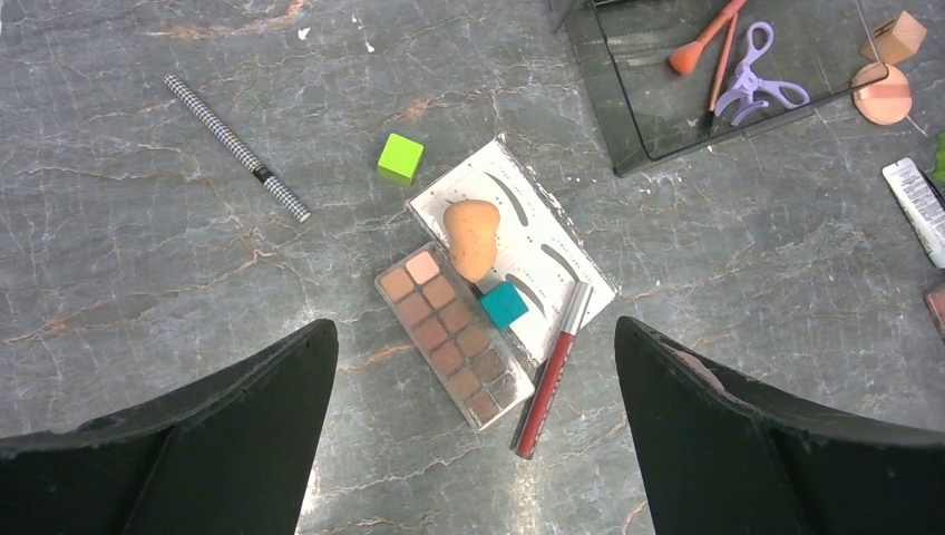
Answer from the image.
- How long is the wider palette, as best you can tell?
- 128 millimetres
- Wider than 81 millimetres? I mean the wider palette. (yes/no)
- no
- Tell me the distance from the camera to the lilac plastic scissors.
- 391 millimetres
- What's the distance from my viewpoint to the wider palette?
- 338 millimetres
